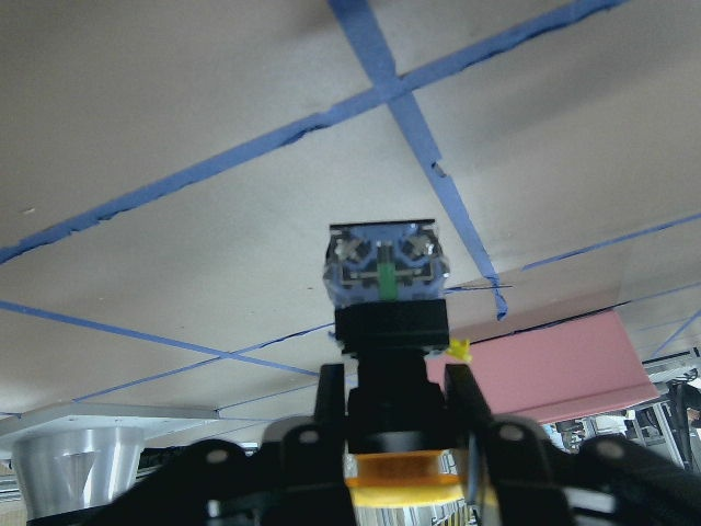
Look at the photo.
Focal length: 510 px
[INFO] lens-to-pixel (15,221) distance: 21.0 cm
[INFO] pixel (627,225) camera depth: 34.1 cm
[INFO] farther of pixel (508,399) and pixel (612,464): Pixel (508,399)
